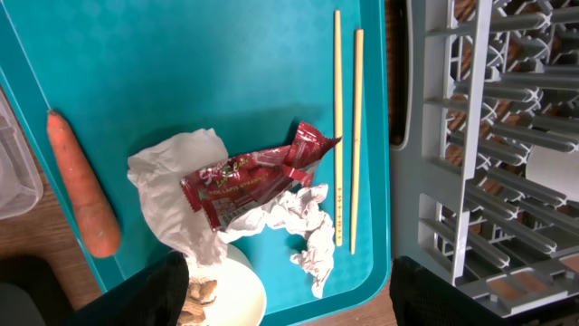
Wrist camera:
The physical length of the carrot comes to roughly 12.3 cm.
